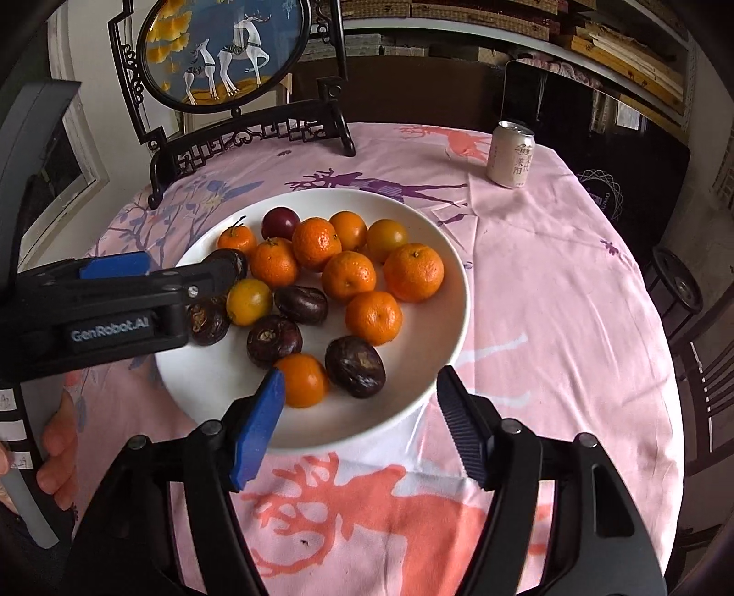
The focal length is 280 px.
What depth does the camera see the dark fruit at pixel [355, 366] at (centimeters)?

16.3 centimeters

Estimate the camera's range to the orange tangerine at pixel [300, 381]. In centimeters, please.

15.7 centimeters

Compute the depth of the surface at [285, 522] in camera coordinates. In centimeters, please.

13.1 centimeters

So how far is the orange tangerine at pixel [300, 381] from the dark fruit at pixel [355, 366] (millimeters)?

34 millimeters

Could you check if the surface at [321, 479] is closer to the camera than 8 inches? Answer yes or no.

Yes

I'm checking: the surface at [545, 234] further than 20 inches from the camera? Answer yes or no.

No

